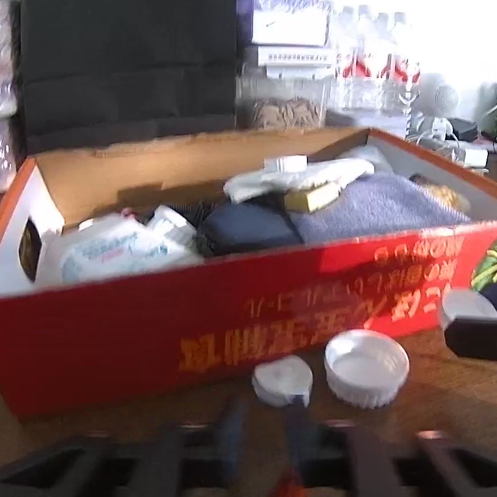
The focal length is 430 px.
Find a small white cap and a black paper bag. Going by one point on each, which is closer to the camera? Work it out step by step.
Small white cap: at (282, 381), depth ~ 19.8 cm
Black paper bag: at (128, 7), depth ~ 38.6 cm
Depths: 19.8 < 38.6
Closer: small white cap
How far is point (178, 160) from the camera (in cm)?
35.9
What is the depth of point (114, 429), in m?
0.183
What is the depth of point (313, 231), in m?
0.248
